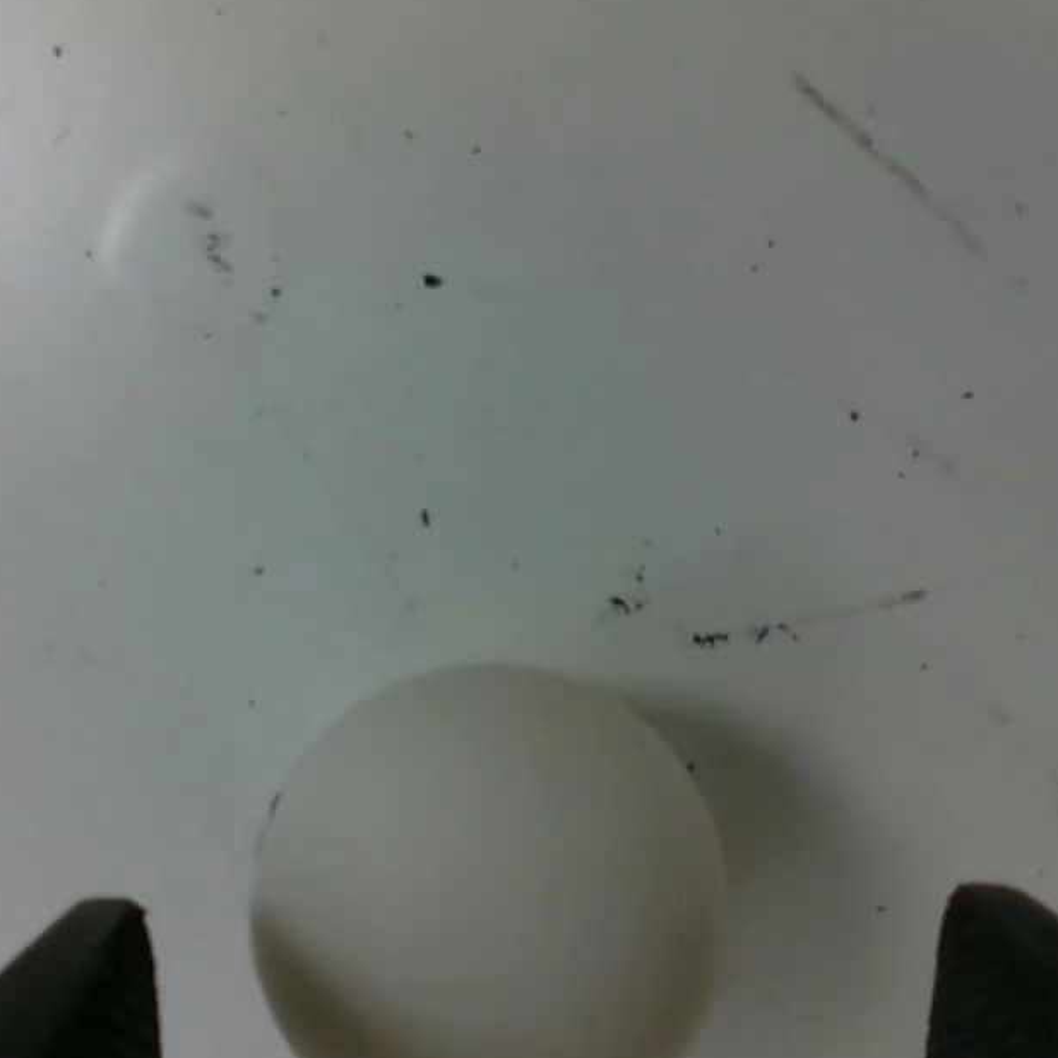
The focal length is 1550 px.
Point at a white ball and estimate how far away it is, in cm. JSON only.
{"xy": [488, 916], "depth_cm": 11.4}
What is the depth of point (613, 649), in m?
0.150
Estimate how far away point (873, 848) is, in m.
0.149
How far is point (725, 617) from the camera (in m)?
0.148
